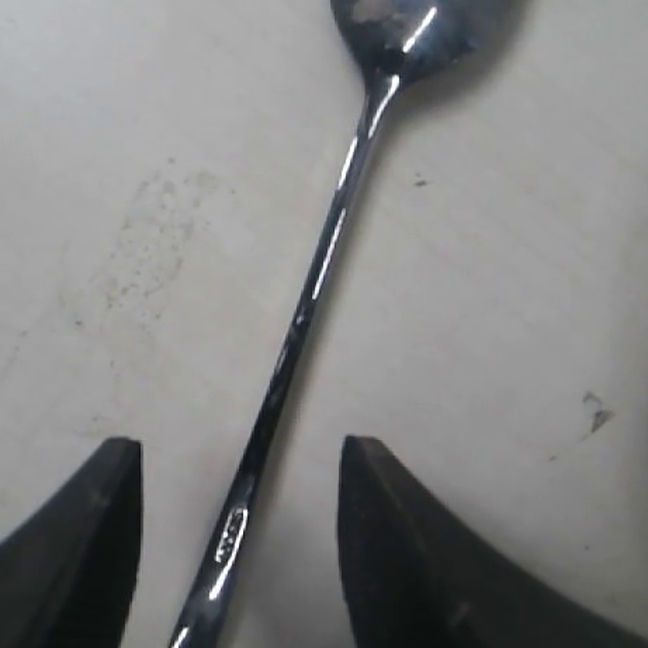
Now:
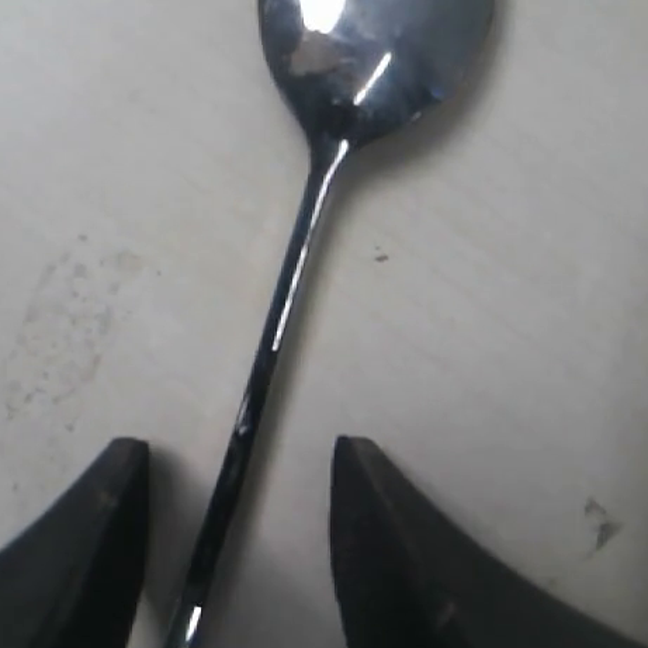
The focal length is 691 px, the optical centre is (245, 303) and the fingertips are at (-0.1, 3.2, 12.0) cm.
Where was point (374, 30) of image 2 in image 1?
out of view
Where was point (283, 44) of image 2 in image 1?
out of view
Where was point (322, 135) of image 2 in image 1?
[375, 73]
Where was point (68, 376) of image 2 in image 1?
[156, 274]
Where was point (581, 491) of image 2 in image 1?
[579, 385]
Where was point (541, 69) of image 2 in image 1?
[564, 25]
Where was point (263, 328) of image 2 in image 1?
[318, 241]
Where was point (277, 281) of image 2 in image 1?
[331, 202]
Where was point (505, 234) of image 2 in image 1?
[525, 164]
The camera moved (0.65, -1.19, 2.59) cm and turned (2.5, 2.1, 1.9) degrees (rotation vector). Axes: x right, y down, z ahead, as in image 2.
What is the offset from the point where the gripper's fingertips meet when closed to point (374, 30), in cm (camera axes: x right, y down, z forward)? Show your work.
Same point in image 1: out of view, so can't triangulate
Depth ≈ 11.3 cm
Right of the camera = (x - centre x) × depth / focal length = (374 - 245) × 11.3 / 691 = 2.1 cm
Down from the camera = (y - centre y) × depth / focal length = (30 - 303) × 11.3 / 691 = -4.5 cm
Offset = (right, down, depth) - fingertips = (2.1, -4.5, 11.3) - (-0.1, 3.2, 12.0) = (2.2, -7.7, -0.7) cm
Between the fingers? no
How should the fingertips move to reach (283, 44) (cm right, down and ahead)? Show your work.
Same point in image 1: out of view, so can't triangulate
Depth ≈ 11.4 cm
Right of the camera = (x - centre x) × depth / focal length = (283 - 245) × 11.4 / 691 = 0.6 cm
Down from the camera = (y - centre y) × depth / focal length = (44 - 303) × 11.4 / 691 = -4.3 cm
Offset = (right, down, depth) - fingertips = (0.6, -4.3, 11.4) - (-0.1, 3.2, 12.0) = (0.7, -7.5, -0.6) cm
Between the fingers? no
